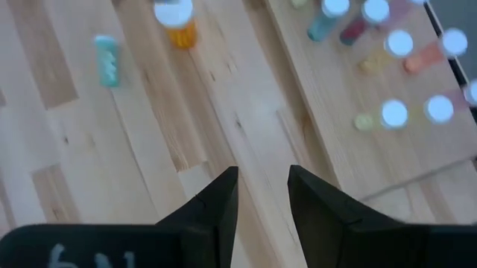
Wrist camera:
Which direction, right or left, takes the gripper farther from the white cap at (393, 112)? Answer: left
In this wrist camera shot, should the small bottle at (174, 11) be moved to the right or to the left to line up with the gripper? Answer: right
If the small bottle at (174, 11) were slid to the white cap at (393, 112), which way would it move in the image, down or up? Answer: down
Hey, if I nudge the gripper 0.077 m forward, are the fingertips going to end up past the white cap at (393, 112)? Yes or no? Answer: no
